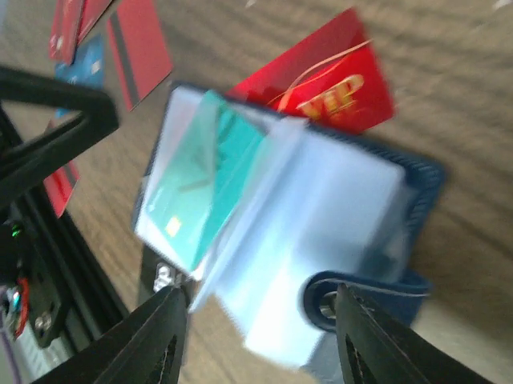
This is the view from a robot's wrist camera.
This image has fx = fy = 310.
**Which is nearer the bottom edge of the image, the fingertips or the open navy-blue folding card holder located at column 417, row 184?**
The fingertips are nearer the bottom of the image than the open navy-blue folding card holder located at column 417, row 184.

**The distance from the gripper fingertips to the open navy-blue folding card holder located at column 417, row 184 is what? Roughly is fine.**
My estimate: 0.07 metres.

